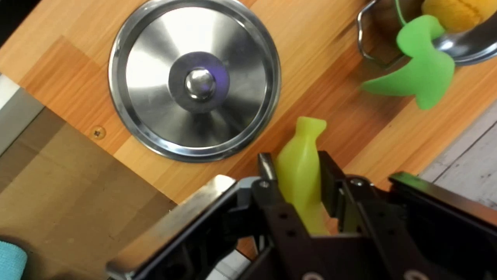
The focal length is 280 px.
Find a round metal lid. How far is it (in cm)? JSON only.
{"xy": [195, 75], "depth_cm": 16.5}
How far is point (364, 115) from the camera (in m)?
0.194
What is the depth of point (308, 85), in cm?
18.2
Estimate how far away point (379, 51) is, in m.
0.183
